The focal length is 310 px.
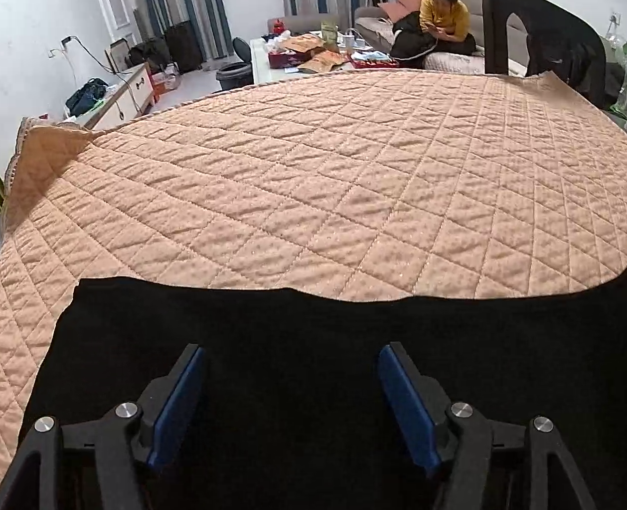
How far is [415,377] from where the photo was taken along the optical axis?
3.35 inches

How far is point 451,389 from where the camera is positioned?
105 millimetres

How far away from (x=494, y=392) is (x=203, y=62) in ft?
12.987

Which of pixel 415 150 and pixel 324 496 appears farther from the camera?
pixel 415 150

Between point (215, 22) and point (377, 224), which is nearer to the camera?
point (377, 224)

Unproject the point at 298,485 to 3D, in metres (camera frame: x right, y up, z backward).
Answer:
(-0.003, -0.080, -0.085)

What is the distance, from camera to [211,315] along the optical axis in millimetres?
132

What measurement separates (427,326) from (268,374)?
70 mm

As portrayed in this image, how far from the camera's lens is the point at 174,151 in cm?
23.3

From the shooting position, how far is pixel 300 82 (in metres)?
0.309

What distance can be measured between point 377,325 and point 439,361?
0.032m

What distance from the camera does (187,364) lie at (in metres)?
0.092

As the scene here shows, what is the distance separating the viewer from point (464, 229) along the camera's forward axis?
0.524 feet

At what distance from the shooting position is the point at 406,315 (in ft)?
0.422

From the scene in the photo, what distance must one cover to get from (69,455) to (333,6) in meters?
4.093

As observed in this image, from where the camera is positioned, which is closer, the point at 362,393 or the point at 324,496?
the point at 324,496

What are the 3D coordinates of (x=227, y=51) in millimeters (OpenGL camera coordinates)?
(-995, 2501, -3023)
